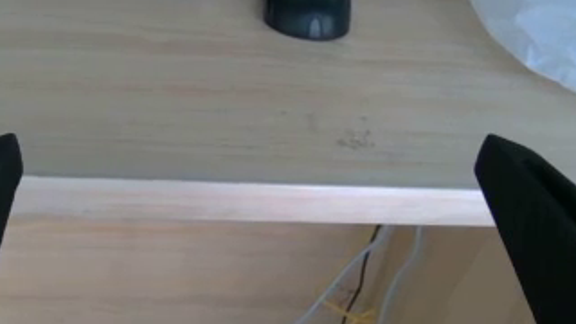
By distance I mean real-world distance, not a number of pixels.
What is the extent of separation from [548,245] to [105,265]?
2.772 feet

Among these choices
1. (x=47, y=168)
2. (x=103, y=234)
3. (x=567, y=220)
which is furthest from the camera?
(x=103, y=234)

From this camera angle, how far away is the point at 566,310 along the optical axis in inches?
4.09

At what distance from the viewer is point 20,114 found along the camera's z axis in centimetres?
23.2

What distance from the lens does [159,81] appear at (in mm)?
275

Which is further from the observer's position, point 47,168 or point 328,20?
point 328,20

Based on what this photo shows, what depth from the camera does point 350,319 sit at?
0.987 metres

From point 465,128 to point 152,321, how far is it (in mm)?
811

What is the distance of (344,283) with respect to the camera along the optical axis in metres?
0.959

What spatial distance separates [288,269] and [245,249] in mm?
90

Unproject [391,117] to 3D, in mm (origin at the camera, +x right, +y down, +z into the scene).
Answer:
(47, -20, 284)

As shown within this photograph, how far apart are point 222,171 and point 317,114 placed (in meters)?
0.069

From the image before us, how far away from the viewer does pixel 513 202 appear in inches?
4.85

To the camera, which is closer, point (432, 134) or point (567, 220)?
point (567, 220)

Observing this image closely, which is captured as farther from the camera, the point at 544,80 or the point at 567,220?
the point at 544,80

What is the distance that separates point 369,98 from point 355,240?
2.174ft

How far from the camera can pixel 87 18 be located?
32.1 centimetres

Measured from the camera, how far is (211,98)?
0.886ft

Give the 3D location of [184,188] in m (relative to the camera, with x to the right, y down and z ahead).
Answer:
(-0.039, 0.010, 0.214)

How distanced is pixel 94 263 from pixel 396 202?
0.731 meters

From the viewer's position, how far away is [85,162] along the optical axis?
0.695 feet

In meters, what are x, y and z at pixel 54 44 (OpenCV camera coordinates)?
(-0.120, -0.061, 0.290)

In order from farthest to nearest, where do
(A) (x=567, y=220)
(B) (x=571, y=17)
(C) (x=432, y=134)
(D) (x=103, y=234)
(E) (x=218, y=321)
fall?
(E) (x=218, y=321) → (D) (x=103, y=234) → (B) (x=571, y=17) → (C) (x=432, y=134) → (A) (x=567, y=220)
